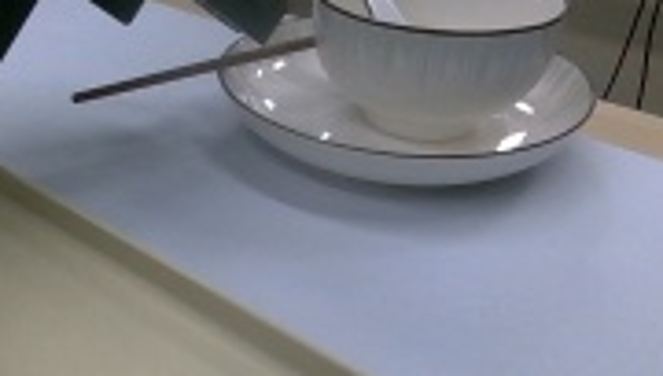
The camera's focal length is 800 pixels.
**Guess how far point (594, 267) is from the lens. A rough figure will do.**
33 centimeters.

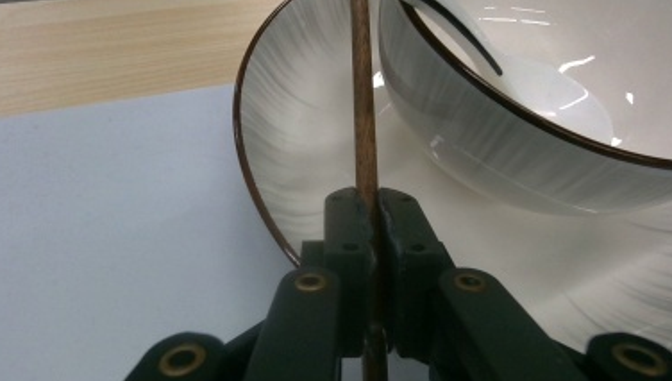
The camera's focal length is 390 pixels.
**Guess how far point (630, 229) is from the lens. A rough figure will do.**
14 centimeters.

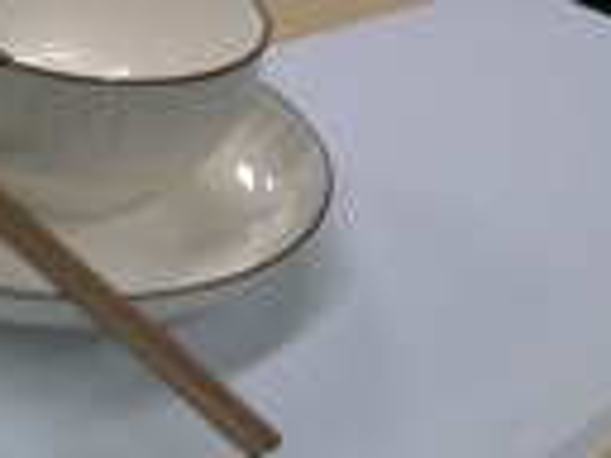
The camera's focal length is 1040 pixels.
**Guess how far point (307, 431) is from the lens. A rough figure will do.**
29 centimeters.

